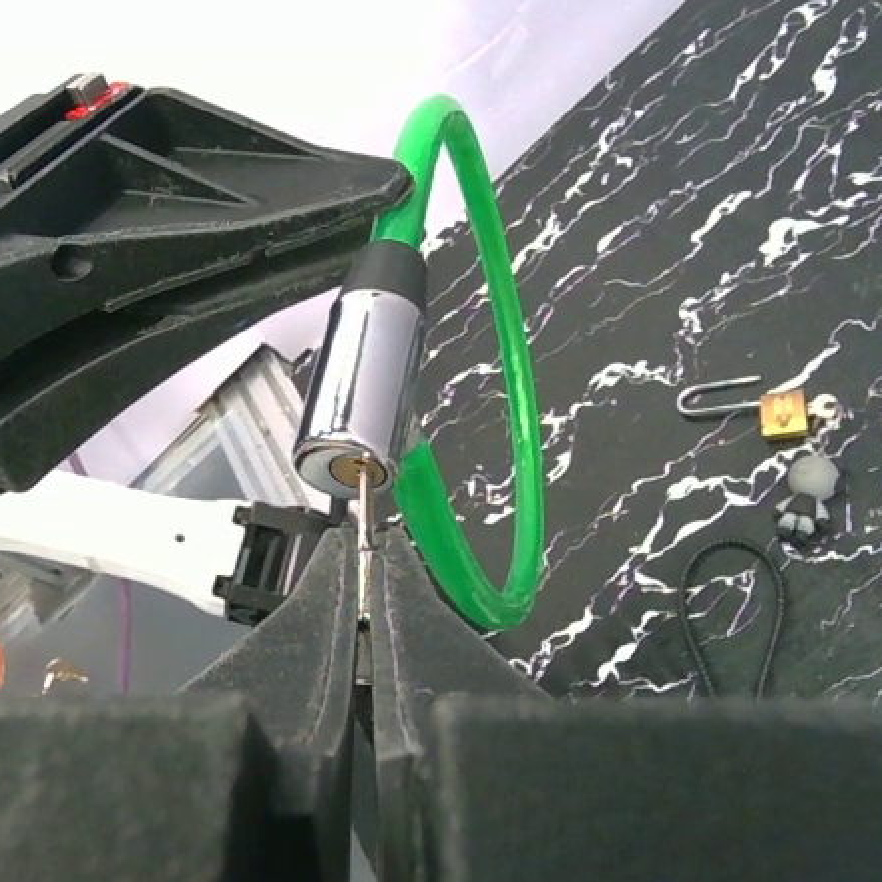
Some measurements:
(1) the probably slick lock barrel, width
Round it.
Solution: Approximately 2 cm
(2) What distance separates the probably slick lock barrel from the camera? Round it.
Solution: Approximately 16 cm
